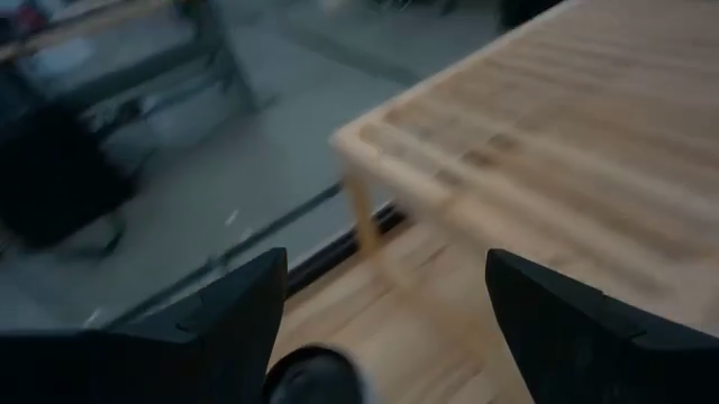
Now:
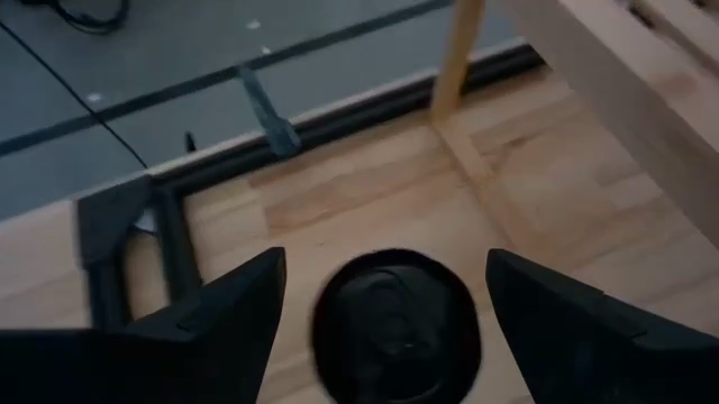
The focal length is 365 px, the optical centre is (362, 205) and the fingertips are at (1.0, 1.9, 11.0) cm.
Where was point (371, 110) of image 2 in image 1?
[314, 264]
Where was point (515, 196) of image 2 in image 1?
[445, 294]
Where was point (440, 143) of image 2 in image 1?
[379, 271]
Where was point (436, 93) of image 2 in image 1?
[361, 239]
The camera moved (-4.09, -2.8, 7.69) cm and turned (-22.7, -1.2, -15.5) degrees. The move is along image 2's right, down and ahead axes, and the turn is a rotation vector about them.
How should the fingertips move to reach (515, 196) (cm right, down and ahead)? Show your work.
In image 1: (445, 294)
Lens distortion: small
Without the rotation = (445, 294) rotated by (22.7, 1.2, 15.5) degrees = (444, 169)
Shift in x = 444 - 515 = -71 px
Pixels from centre = 444 - 362 = 82 px
Depth = (focal length · move right - pixels from centre · move ahead) / shift = (365 · (-4.09) - 82 · 7.69) / (-71) = (-1492.85 - 630.58) / (-71) = -2123.43 / (-71) = 29.9 cm
Right of the camera = (x - centre x) · depth / focal length = (515 - 362) · 29.9 / 365 = 12.5 cm
Down from the camera = (y - centre y) · depth / focal length = (196 - 205) · 29.9 / 365 = -0.7 cm
Offset = (right, down, depth) - fingertips = (12.5, -0.7, 29.9) - (1.0, 1.9, 11.0) = (11.5, -2.6, 18.9) cm
Between the fingers? no
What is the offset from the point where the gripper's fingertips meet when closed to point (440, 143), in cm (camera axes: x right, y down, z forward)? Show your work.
In image 1: (379, 271)
Lens distortion: small
Without the rotation = (379, 271) rotated by (22.7, 1.2, 15.5) degrees = (388, 129)
Shift in x = 388 - 440 = -52 px
Pixels from centre = 388 - 362 = 26 px
Depth = (focal length · move right - pixels from centre · move ahead) / shift = (365 · (-4.09) - 26 · 7.69) / (-52) = (-1492.85 - 199.94) / (-52) = -1692.79 / (-52) = 32.6 cm
Right of the camera = (x - centre x) · depth / focal length = (440 - 362) · 32.6 / 365 = 7.0 cm
Down from the camera = (y - centre y) · depth / focal length = (143 - 205) · 32.6 / 365 = -5.5 cm
Offset = (right, down, depth) - fingertips = (7.0, -5.5, 32.6) - (1.0, 1.9, 11.0) = (6.0, -7.4, 21.6) cm
Between the fingers? no
